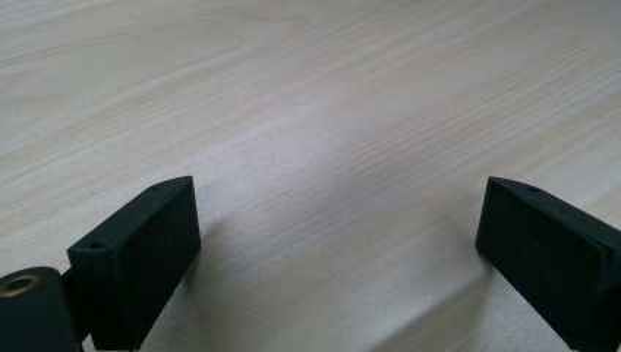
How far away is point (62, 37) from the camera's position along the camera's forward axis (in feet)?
0.601

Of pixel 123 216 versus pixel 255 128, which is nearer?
pixel 123 216

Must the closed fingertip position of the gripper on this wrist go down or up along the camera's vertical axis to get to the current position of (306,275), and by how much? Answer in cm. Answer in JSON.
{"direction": "down", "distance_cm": 3.1}

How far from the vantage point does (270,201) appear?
13.7 cm

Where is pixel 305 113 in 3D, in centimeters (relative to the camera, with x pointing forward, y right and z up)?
(15.9, -0.3, 3.1)

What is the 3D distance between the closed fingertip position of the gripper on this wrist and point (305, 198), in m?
0.027

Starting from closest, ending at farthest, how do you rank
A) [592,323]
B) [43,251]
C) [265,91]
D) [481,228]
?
1. [592,323]
2. [481,228]
3. [43,251]
4. [265,91]

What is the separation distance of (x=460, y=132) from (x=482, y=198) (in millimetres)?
35

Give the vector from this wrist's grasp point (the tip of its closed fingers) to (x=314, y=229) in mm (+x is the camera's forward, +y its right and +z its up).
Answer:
(18, -8, -15)

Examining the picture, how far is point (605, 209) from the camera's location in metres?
0.139

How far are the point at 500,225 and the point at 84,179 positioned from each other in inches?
6.46

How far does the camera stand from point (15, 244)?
0.127 meters

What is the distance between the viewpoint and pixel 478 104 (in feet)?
0.536

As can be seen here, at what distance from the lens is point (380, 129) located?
0.509 feet

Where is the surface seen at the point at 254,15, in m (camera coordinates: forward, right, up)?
(0.193, -0.034, 0.098)

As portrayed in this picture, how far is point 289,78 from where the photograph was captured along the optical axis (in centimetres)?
16.9

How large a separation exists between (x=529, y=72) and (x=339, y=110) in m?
0.110

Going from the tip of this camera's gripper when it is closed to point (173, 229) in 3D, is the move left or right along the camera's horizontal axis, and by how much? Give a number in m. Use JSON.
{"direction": "left", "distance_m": 0.046}

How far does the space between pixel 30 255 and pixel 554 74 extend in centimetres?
26.6

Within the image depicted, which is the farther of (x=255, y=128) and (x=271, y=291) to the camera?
(x=255, y=128)

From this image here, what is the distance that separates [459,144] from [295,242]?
9.1 cm

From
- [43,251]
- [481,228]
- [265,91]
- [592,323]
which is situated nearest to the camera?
[592,323]

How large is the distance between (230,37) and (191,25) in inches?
1.05

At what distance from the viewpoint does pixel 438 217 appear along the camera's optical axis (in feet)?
0.443

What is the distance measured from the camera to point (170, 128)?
0.506ft

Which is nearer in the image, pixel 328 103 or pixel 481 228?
pixel 481 228

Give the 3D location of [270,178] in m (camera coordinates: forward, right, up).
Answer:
(0.142, -0.018, -0.001)
